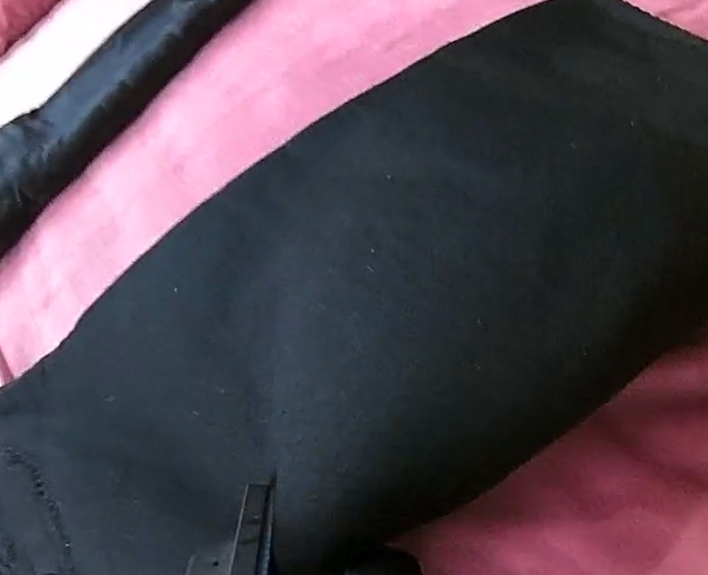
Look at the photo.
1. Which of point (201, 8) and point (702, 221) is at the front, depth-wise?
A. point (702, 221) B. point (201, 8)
A
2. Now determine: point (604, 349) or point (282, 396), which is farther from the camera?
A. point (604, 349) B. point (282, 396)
B
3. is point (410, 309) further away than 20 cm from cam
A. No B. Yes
A
